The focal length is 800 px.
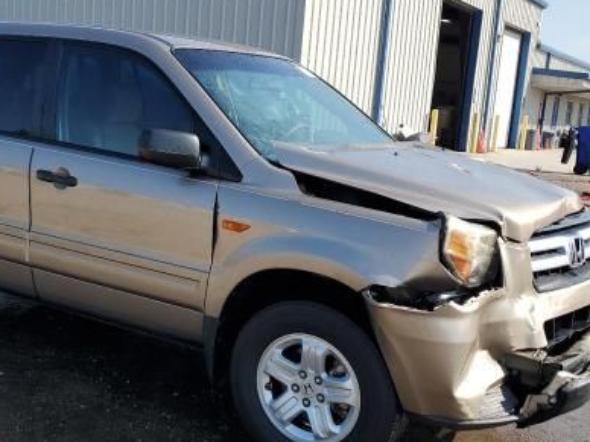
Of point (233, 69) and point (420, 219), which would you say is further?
point (233, 69)

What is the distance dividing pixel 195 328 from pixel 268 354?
0.43 m

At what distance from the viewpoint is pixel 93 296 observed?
13.3ft

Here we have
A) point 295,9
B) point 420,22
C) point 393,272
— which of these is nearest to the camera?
point 393,272

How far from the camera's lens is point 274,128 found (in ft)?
13.0

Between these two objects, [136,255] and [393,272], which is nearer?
[393,272]

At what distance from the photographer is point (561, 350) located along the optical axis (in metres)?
3.55

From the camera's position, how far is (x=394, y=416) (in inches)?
128

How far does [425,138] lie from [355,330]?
2.53 meters

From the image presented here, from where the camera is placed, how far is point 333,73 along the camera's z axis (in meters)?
17.0

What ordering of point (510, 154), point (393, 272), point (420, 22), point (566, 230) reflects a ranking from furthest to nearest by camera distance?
point (510, 154)
point (420, 22)
point (566, 230)
point (393, 272)

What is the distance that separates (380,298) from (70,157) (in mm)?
1843

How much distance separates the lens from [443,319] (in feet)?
10.2

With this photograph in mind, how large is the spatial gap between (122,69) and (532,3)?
28331mm

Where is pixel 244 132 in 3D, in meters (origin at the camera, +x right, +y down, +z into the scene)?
(-0.24, -0.41, 3.74)

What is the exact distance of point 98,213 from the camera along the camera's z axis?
3.93 meters

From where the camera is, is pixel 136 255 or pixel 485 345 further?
pixel 136 255

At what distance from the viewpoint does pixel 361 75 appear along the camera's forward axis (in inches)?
713

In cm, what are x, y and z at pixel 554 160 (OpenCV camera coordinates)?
(888, -208, 2837)

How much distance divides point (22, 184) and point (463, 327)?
245cm

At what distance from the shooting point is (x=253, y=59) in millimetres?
4563

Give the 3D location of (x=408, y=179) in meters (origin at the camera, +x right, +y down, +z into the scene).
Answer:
(0.48, -0.17, 3.48)

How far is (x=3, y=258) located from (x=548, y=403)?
290 cm
